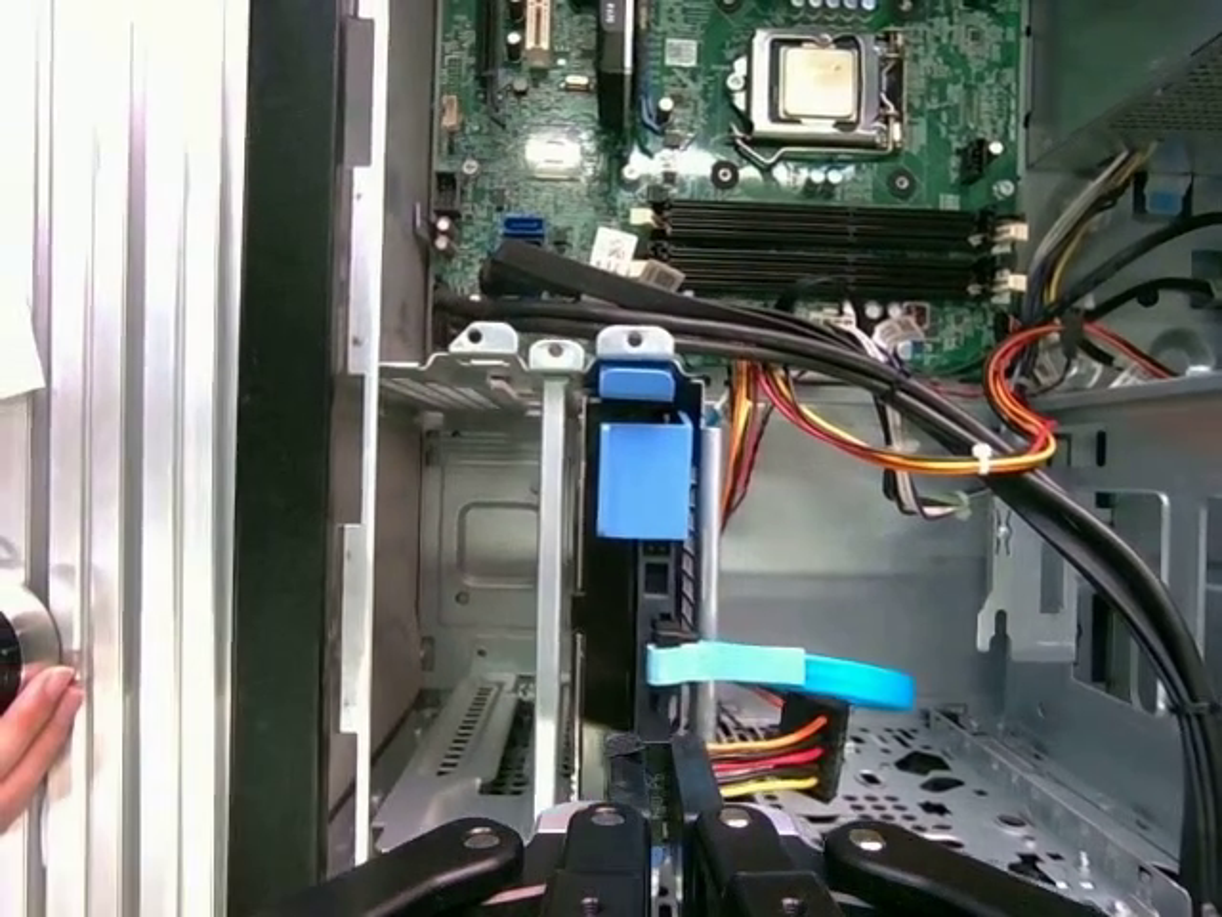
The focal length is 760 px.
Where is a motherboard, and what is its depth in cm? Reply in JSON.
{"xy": [823, 213], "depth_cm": 31.0}
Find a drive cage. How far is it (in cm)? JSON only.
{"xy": [489, 342], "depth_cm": 17.1}
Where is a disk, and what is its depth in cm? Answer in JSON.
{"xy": [638, 490], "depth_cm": 17.1}
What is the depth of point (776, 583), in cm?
33.0
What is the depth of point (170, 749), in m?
0.33
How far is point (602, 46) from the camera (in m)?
0.25
